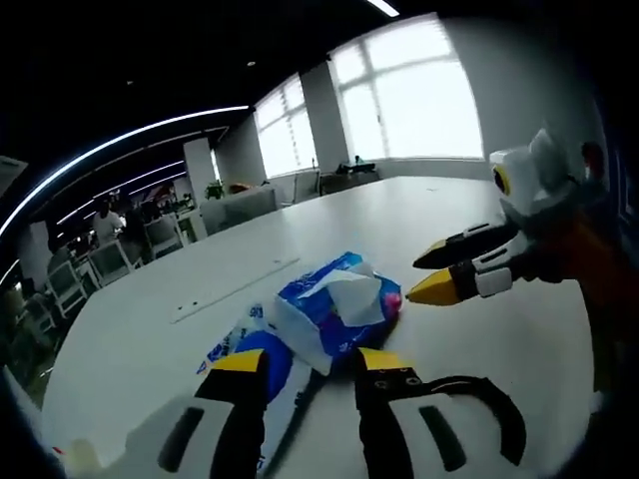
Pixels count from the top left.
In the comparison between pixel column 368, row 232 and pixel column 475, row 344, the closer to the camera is pixel column 475, row 344.
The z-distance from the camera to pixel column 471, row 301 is 9 inches.
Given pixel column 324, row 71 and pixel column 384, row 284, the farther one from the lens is pixel column 324, row 71.
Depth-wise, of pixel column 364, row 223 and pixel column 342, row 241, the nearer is pixel column 342, row 241.
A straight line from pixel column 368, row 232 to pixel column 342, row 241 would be 3 inches long.
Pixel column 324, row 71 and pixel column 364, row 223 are 105 inches apart.
